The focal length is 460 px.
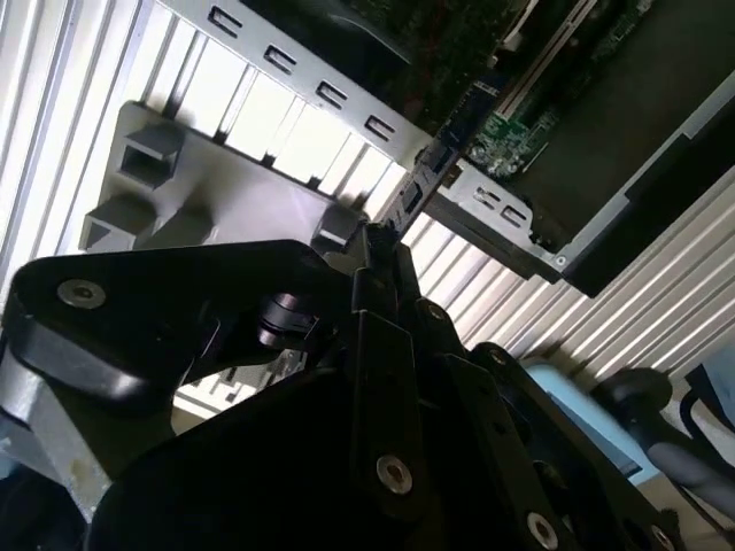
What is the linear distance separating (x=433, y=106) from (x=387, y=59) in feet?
0.476

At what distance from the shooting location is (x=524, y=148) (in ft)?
1.103

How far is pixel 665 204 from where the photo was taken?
0.194 m

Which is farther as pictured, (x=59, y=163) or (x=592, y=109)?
(x=59, y=163)

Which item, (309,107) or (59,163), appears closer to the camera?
(309,107)

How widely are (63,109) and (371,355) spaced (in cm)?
36.8

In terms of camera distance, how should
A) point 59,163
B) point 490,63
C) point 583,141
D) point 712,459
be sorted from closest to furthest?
point 490,63
point 583,141
point 59,163
point 712,459

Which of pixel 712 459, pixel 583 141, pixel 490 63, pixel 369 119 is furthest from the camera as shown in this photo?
pixel 712 459

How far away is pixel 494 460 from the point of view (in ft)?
0.235

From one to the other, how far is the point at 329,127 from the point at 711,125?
0.237 m

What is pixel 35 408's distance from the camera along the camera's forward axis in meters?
0.066

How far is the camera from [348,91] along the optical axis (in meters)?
0.171

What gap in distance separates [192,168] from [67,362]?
12.50 inches

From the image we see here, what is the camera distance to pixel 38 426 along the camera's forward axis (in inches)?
2.63

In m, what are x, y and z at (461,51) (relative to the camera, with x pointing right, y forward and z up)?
(0.064, 0.307, 0.152)

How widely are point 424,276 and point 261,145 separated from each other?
174mm

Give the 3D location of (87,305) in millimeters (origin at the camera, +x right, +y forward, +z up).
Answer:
(-43, 69, -5)

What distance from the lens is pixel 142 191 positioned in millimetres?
360

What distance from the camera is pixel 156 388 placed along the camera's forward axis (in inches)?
2.57

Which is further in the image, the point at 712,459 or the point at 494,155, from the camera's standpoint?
the point at 712,459

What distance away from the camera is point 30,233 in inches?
15.26

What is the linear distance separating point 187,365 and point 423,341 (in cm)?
5.9

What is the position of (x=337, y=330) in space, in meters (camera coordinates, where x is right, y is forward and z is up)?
(-0.007, 0.104, -0.013)
